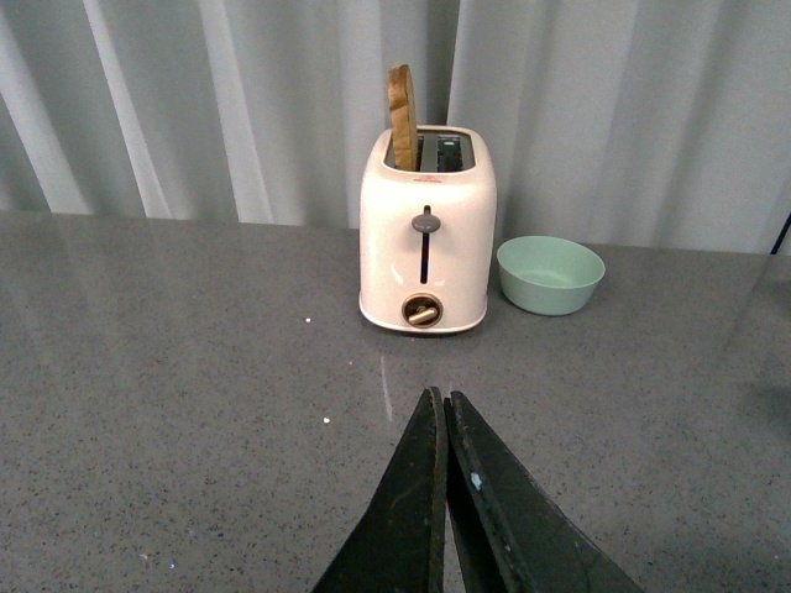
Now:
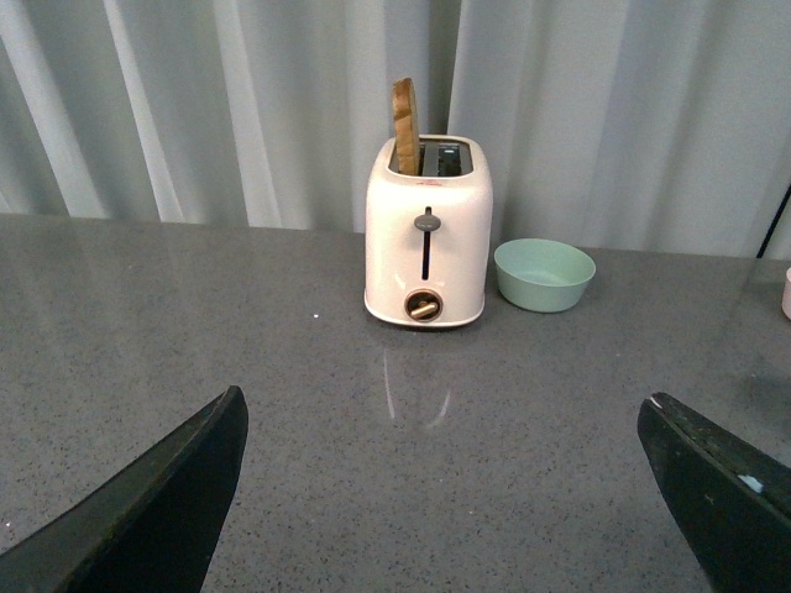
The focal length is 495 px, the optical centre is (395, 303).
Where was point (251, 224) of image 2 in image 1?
[241, 220]
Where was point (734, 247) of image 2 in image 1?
[748, 243]
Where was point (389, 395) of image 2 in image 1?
[386, 409]
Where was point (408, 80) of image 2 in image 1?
[405, 67]
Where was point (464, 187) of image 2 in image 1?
[464, 184]
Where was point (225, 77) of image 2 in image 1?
[210, 64]
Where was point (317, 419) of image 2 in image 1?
[307, 436]
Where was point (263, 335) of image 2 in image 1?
[252, 342]
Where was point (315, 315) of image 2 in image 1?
[307, 319]
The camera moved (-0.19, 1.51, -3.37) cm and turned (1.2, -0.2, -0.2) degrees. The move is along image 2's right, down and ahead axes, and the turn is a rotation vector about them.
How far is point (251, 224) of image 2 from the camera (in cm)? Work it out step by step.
Match in image 1: (241, 220)
Lens distortion: small
With the camera's turn undone = (241, 220) rotated by (-1.2, 0.2, 0.2) degrees = (244, 230)
Shift in x = 244 − 251 = -7 px, too small to triangulate
Depth ≈ 80.5 cm
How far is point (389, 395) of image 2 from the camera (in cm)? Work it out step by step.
Match in image 1: (386, 409)
Lens distortion: small
With the camera's turn undone = (386, 409) rotated by (-1.2, 0.2, 0.2) degrees = (387, 420)
Shift in y = 420 − 395 = 25 px
Pixels from centre = 420 − 303 = 117 px
Depth = (focal length × move down − pixels from centre × move ahead) ÷ shift = (495 × 1.51 − 117 × (-3.37)) ÷ 25 = (747.45 − (-394.29)) ÷ 25 = 1141.74 ÷ 25 = 45.7 cm
